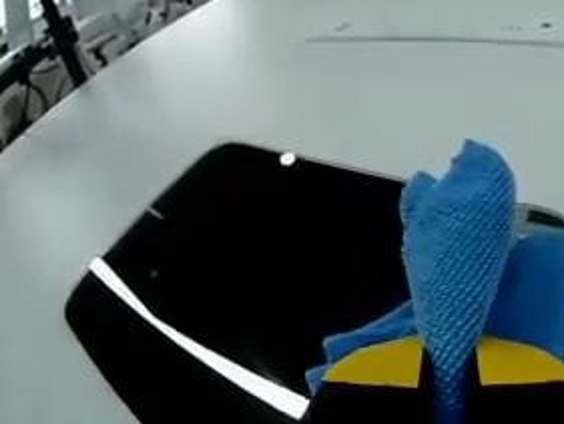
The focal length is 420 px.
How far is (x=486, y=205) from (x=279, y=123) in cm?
20.1

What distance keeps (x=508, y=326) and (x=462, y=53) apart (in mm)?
247

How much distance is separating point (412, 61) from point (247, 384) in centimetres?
25.5

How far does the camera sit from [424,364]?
90mm

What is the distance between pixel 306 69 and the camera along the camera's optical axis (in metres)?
0.347

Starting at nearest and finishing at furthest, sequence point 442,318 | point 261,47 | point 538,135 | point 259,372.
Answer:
1. point 442,318
2. point 259,372
3. point 538,135
4. point 261,47

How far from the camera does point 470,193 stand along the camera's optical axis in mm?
111

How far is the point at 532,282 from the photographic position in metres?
0.102

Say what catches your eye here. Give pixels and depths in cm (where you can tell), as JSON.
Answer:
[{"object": "mirror", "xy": [241, 282]}, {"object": "thin white strip", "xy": [462, 41], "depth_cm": 29.6}, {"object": "blue cleaning cloth", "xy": [468, 250], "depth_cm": 10.3}]

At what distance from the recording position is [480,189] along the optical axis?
111 millimetres

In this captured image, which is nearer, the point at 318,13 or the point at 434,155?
the point at 434,155

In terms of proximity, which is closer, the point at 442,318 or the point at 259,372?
the point at 442,318

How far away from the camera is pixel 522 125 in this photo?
0.647 ft

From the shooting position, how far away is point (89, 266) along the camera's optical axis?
254 millimetres

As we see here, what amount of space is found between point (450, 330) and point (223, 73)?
1.239 ft

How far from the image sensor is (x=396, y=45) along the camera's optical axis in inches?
12.82

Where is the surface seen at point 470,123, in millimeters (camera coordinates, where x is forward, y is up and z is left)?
(215, 49, -104)

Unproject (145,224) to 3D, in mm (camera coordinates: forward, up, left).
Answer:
(253, -9, 85)
